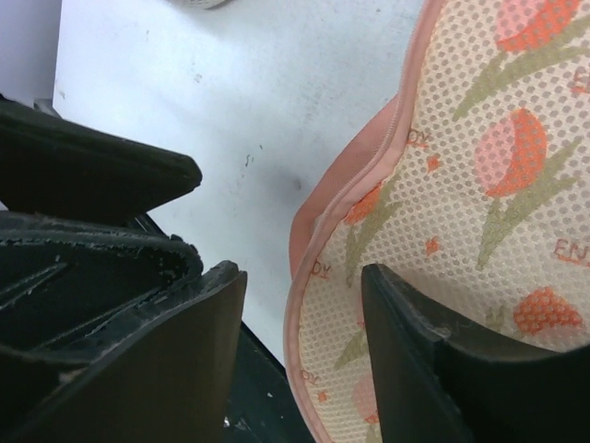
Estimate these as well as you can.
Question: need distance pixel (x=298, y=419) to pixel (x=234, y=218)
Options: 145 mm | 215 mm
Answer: 145 mm

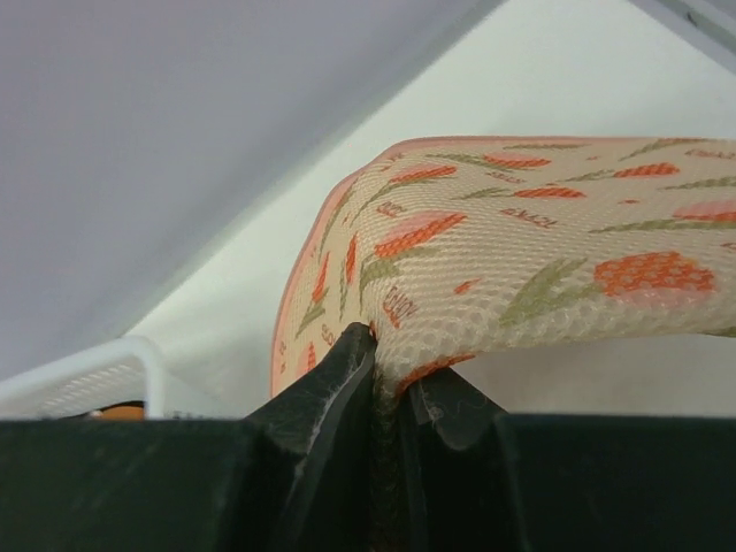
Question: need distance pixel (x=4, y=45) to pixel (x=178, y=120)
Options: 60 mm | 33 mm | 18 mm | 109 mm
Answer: 109 mm

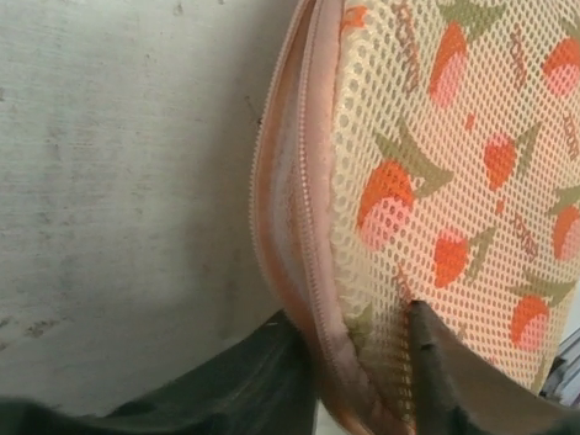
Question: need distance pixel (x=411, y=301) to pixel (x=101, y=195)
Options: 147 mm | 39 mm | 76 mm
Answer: 76 mm

